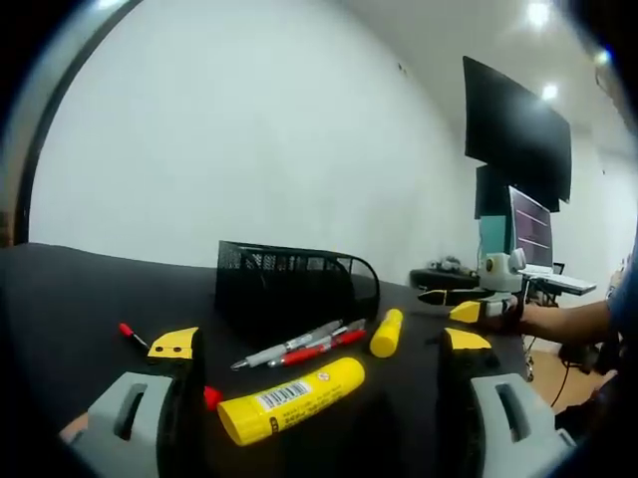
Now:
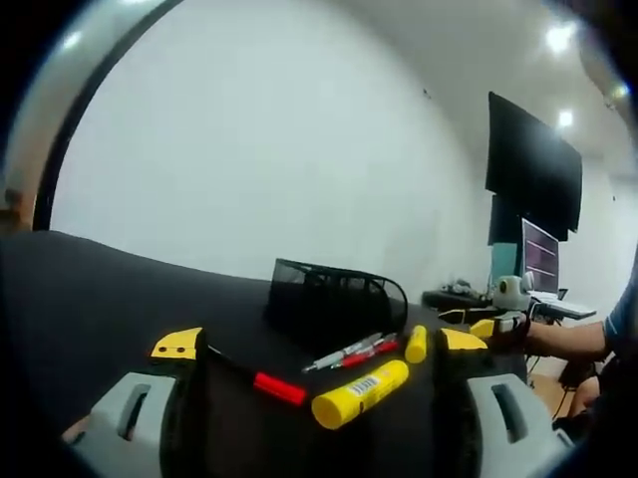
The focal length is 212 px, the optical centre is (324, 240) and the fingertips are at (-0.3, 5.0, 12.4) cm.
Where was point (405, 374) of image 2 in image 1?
[359, 377]
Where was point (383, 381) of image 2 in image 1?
[317, 389]
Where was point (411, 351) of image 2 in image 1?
[377, 342]
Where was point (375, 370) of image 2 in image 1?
[311, 373]
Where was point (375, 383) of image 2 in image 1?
[302, 392]
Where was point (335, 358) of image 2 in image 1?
[274, 354]
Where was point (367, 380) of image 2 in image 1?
[289, 388]
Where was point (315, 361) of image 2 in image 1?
[247, 357]
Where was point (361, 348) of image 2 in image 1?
[312, 340]
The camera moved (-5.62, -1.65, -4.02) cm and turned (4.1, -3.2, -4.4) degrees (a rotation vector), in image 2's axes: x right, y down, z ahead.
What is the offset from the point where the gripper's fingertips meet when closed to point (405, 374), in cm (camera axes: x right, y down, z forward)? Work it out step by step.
Match in image 1: (359, 377)
Lens distortion: too large to triangulate
Depth by eye ≈ 16.6 cm
Right of the camera ≈ 8.0 cm
Down from the camera ≈ 13.3 cm
Offset = (right, down, depth) - fingertips = (8.0, 13.3, 16.6) - (-0.3, 5.0, 12.4) = (8.3, 8.3, 4.2) cm
Would the fingertips close on that exact spot? no
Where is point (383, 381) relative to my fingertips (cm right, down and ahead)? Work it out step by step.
Match in image 1: (317, 389)
Lens distortion: too large to triangulate
Depth by eye ≈ 14.3 cm
Right of the camera ≈ 4.9 cm
Down from the camera ≈ 11.9 cm
Offset = (right, down, depth) - fingertips = (4.9, 11.9, 14.3) - (-0.3, 5.0, 12.4) = (5.2, 6.9, 1.9) cm
Would the fingertips close on that exact spot? no
